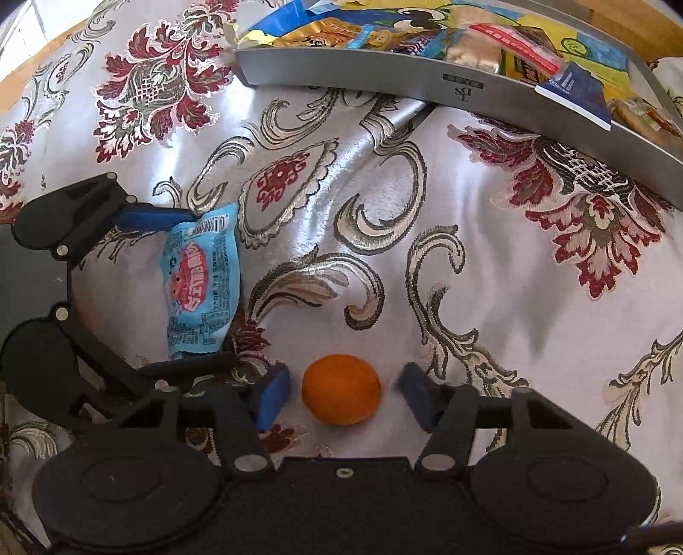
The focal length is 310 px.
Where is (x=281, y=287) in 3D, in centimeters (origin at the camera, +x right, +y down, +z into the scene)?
(-3.3, -0.4, 16.1)

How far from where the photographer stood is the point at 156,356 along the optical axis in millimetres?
175

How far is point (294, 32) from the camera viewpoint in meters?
0.197

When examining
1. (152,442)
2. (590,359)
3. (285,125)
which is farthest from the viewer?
(285,125)

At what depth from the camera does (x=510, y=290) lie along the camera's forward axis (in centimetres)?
15.1

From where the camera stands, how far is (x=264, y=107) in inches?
8.74

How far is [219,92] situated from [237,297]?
177 millimetres

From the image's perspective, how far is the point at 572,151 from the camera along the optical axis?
0.470 ft

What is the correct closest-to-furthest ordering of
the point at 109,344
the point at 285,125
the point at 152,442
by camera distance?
the point at 152,442
the point at 109,344
the point at 285,125

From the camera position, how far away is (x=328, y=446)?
0.474 feet

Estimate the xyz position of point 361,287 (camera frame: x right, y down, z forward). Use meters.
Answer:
(0.008, -0.004, 0.163)

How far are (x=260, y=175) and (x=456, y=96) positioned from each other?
0.132m

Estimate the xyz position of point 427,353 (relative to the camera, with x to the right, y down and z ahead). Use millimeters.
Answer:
(43, 31, 162)

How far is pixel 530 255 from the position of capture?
5.73 inches

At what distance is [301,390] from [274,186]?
0.113 m

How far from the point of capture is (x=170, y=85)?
7.99 inches

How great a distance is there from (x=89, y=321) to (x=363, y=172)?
0.672 feet

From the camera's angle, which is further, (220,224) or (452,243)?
(220,224)

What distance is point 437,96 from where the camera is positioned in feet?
0.544

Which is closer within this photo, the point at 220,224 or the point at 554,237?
the point at 554,237

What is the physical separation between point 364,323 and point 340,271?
3.1 centimetres

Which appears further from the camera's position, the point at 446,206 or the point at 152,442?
the point at 446,206

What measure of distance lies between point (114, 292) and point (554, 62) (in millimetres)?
331
